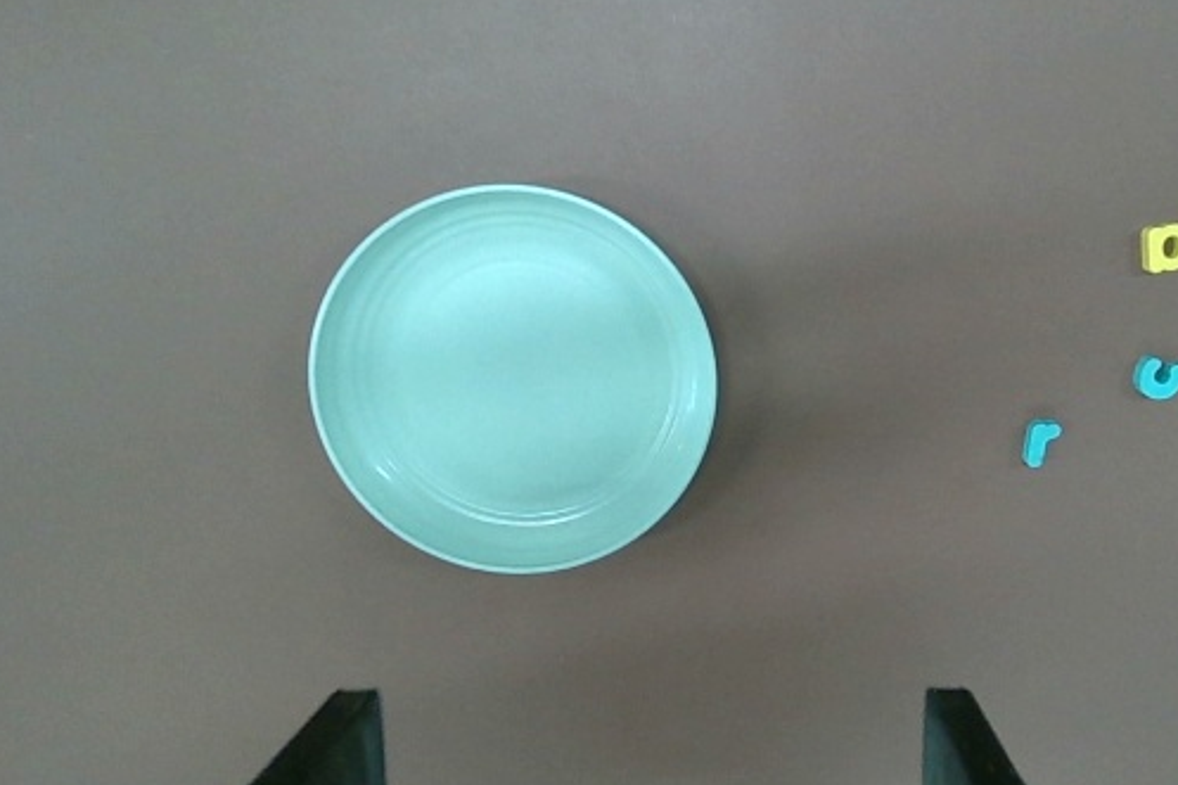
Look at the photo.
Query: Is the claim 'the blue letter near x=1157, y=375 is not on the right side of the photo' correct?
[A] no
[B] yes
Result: [A]
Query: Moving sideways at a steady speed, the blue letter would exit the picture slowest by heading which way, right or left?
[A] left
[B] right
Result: [A]
